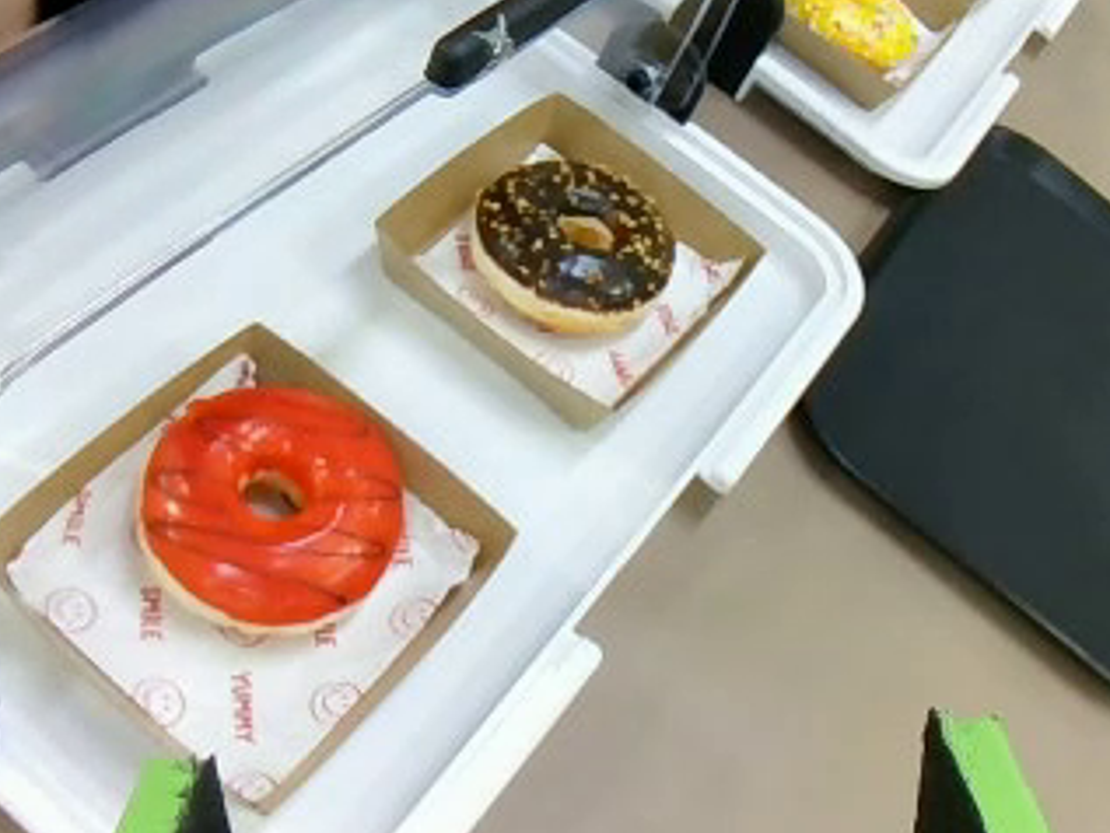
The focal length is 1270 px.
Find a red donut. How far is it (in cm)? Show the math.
Location: (274, 488)
Edge pixels: (142, 499), (401, 519)
Span in pixels = √((401 − 142)² + (519 − 499)²) = 260 px
True span ≈ 9.1 cm
Depth = focal length × true span ÷ span in pixels = 1270 × 9.1 ÷ 260 = 44.5 cm
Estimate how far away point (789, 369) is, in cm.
56.7
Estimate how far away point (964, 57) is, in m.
0.802
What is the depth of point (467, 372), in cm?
52.6
